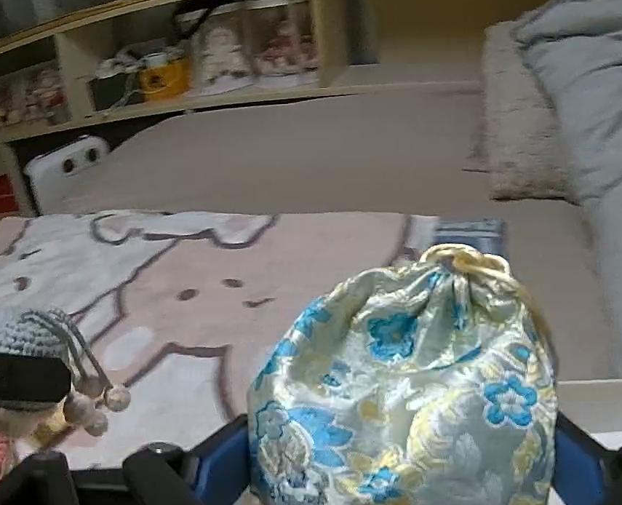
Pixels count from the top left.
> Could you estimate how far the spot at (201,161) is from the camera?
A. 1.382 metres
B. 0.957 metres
B
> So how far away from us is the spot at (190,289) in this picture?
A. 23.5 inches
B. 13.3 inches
A
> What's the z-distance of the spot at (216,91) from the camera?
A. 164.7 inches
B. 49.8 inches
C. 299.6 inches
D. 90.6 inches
B
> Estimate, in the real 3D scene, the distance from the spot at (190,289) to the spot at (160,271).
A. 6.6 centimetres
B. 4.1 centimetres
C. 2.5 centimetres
A
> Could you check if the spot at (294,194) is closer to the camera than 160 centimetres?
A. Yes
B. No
A
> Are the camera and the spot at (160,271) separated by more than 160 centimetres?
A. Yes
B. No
B
